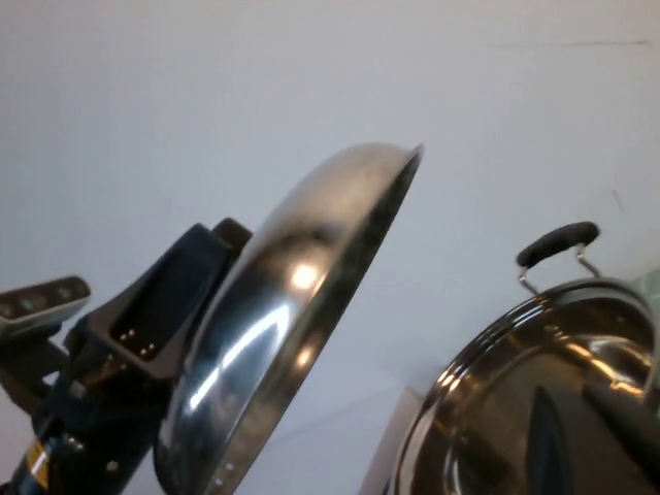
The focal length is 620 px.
between the point at (452, 153) and the black handle at pixel (557, 242) which is further from camera
If something is missing from the image, reply "can't see it".
the point at (452, 153)
Where in the image do you see a steel pot, and how far from the camera (in metres)? If something is missing from the image, reply "can't see it".
(516, 414), 0.537 m
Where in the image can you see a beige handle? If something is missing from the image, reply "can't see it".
can't see it
